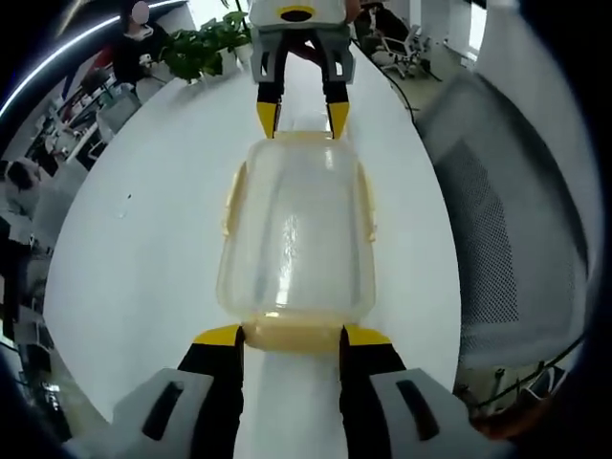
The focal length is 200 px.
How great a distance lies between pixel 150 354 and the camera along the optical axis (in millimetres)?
184

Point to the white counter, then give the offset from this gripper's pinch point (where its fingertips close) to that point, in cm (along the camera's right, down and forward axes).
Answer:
[143,249], offset (-25.8, -2.2, 13.6)

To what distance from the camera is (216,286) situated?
0.222 m

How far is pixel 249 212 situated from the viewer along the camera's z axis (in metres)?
0.158

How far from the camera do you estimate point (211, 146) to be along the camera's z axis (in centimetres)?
34.6

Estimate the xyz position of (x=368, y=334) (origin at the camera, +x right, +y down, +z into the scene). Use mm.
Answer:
(35, 53, 92)

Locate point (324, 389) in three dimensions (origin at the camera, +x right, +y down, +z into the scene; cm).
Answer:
(2.4, 15.9, 15.8)

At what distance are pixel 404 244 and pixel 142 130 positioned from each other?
86.3 centimetres

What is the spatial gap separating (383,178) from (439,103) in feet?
0.707

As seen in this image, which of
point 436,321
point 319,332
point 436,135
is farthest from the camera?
point 436,135

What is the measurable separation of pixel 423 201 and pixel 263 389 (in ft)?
0.996

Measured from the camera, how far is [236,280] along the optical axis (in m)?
0.139

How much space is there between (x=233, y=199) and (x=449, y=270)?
249mm

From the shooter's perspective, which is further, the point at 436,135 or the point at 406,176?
the point at 436,135

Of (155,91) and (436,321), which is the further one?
(155,91)

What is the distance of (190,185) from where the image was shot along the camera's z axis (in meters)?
0.304

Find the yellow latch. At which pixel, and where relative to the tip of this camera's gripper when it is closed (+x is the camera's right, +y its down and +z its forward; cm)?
(292, 337), offset (-0.3, 1.2, -1.4)

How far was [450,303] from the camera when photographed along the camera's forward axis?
0.177 meters

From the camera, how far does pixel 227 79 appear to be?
55.1 centimetres
